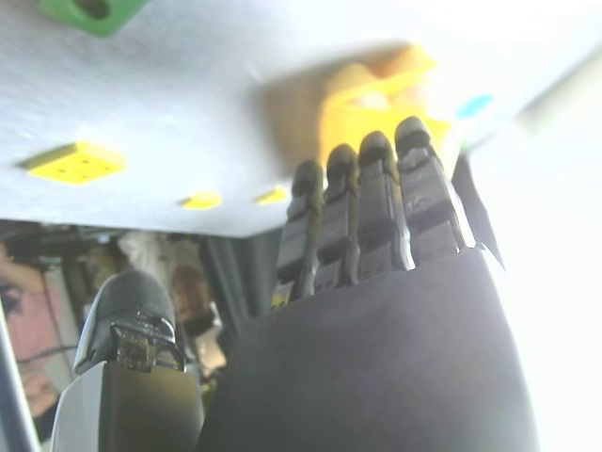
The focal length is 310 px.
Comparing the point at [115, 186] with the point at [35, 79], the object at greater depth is the point at [115, 186].
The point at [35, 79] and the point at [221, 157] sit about 14.8 cm from each other.
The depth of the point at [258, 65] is 17.4 cm.
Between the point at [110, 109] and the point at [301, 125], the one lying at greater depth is the point at [301, 125].
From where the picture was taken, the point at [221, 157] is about 27.6 cm away.
